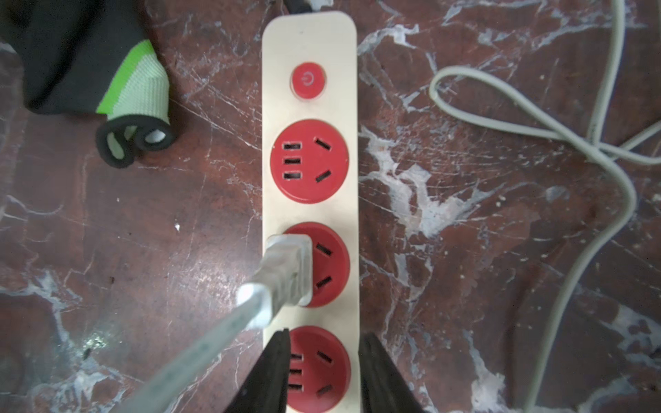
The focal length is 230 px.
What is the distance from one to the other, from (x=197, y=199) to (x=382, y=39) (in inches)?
5.61

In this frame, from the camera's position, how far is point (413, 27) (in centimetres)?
13.4

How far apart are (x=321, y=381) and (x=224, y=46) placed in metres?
0.18

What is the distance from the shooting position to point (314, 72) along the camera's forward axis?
10.9 centimetres

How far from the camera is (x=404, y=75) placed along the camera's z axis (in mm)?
134

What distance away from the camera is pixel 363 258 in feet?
0.44

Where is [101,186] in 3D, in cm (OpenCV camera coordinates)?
(-14.5, -1.3, 15.2)

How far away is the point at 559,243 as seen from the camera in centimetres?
12.5

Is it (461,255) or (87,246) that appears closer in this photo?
(461,255)

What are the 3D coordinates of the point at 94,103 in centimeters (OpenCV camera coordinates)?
(-14.0, -6.0, 14.3)

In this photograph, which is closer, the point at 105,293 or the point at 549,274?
the point at 549,274

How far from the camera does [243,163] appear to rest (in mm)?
143

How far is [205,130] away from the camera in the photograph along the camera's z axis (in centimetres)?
14.5

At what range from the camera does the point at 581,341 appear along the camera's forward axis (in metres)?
0.12

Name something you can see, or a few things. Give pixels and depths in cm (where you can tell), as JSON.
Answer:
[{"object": "cream power strip", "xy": [309, 42], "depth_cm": 11.0}, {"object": "black-green glove", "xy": [107, 71], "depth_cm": 13.9}, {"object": "white plug", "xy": [289, 265]}]

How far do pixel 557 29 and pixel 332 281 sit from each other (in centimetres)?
17.5

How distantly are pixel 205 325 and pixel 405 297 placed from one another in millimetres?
122

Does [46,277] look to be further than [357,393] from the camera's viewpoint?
Yes
